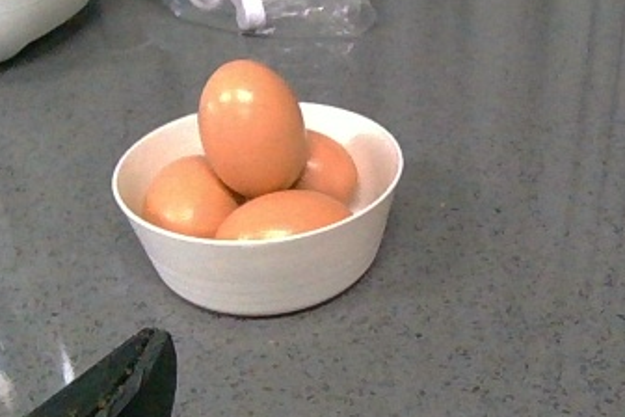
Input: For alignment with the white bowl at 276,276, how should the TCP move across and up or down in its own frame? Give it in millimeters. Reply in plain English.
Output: The alignment correction needed for the white bowl at 276,276 in gripper coordinates is 56 millimeters to the left and 97 millimeters down.
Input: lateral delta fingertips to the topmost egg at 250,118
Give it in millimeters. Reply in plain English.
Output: The side-to-side move that centers the gripper on the topmost egg at 250,118 is 69 millimeters to the left.
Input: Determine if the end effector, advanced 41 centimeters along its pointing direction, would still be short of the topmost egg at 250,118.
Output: no
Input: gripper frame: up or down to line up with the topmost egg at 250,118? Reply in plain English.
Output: In the end effector's frame, pointing straight at the topmost egg at 250,118 requires the gripper to move down.
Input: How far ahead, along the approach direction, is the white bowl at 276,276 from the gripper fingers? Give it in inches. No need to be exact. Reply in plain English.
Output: Along where the gripper points, the separation between its tips and the white bowl at 276,276 is 6 inches.
